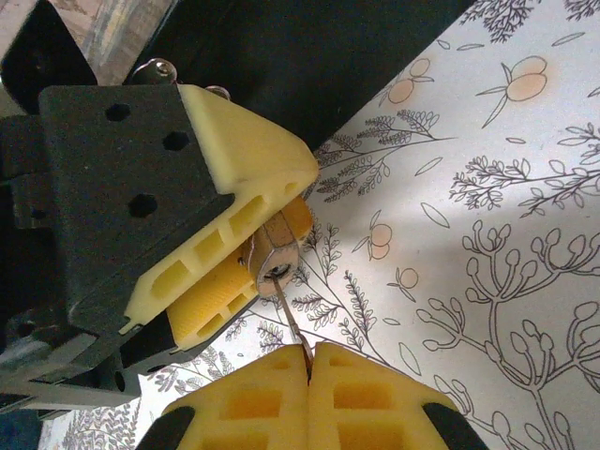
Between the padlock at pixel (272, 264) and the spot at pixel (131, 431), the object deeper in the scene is the spot at pixel (131, 431).
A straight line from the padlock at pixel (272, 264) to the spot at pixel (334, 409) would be 4.5 cm long.
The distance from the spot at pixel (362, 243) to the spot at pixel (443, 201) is 3.5 cm.
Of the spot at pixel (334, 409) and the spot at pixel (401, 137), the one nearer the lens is the spot at pixel (334, 409).
